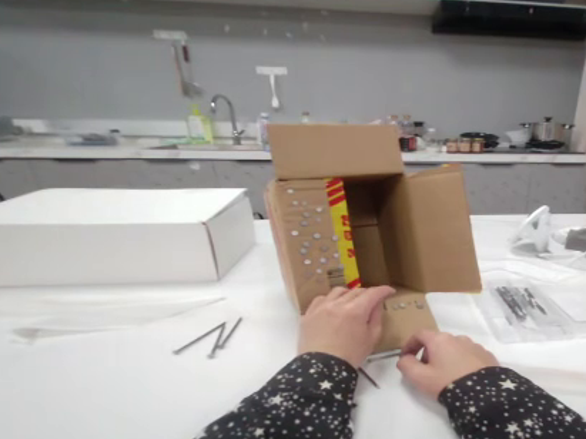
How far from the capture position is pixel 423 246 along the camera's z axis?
1.718 ft

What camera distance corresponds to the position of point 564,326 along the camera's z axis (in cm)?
47.3

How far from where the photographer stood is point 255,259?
88.0 cm

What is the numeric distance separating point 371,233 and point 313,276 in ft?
0.645

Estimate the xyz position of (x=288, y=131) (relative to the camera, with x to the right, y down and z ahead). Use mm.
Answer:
(-1, -126, 527)

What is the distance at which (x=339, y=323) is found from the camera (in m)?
0.410

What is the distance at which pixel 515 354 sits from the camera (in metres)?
0.430

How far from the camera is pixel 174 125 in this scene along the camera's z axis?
308.1 cm

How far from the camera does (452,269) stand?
0.488m

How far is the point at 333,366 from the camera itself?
39.7 centimetres

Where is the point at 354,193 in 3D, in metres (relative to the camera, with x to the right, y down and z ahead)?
(0.092, -0.053, 0.697)

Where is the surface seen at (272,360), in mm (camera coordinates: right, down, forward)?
(-22, 206, 509)

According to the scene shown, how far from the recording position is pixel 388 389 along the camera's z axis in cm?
41.0

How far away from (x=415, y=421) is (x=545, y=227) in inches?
22.59
